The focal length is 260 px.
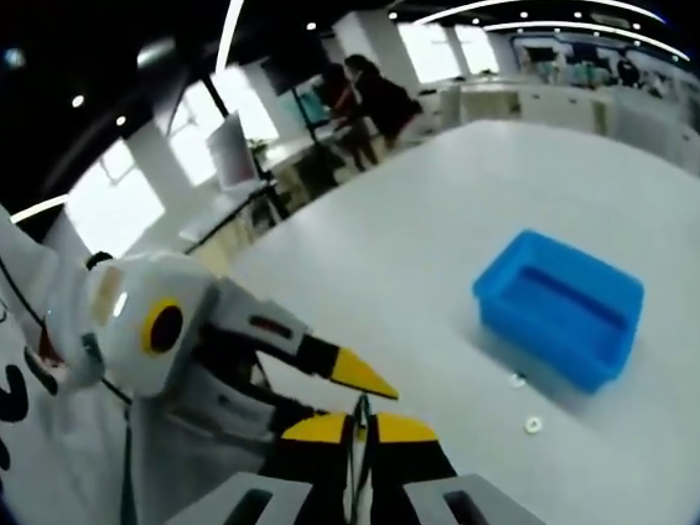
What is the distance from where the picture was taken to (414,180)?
62.1 cm

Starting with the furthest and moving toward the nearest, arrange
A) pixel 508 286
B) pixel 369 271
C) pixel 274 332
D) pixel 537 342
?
pixel 369 271, pixel 508 286, pixel 537 342, pixel 274 332

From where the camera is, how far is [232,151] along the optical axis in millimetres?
694

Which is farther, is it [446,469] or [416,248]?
[416,248]

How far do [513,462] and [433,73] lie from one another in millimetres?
5496

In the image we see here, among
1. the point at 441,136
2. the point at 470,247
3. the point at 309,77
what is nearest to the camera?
the point at 470,247

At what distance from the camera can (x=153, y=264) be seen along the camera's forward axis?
9.1 cm

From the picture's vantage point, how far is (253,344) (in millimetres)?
147

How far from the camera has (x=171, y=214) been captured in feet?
9.96

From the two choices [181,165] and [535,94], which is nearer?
[535,94]

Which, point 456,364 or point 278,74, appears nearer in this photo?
point 456,364

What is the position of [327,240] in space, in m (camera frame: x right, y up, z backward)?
(-0.046, 0.045, -0.538)

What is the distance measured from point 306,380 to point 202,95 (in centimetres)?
403.3

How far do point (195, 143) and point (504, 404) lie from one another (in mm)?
3986

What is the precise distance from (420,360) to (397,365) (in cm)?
2.6

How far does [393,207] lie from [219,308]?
0.45 metres

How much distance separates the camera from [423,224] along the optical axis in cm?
45.2

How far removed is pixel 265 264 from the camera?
1.865 feet

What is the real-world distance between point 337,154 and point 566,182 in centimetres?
203.8

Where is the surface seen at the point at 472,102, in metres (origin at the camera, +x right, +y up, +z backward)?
(1.554, 2.133, -2.688)

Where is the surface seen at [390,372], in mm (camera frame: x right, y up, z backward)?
(43, -116, -260)

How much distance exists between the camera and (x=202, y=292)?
127 mm

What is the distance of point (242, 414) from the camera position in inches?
4.82
